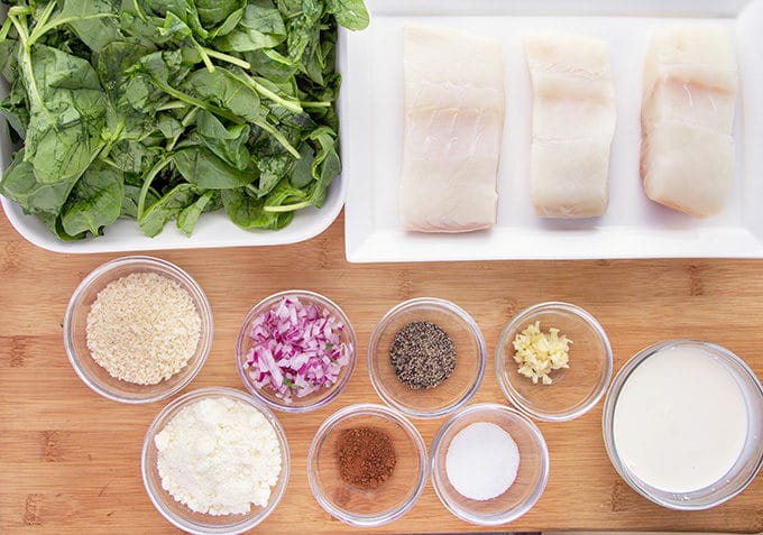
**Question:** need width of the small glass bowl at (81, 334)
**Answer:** 9.0 centimetres

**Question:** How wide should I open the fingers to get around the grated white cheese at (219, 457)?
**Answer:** 7.7 centimetres

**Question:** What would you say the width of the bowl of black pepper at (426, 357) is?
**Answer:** 7.1 centimetres

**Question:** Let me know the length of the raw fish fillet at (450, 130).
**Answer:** 12.0 centimetres

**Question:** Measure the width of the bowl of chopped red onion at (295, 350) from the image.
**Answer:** 7.3 centimetres

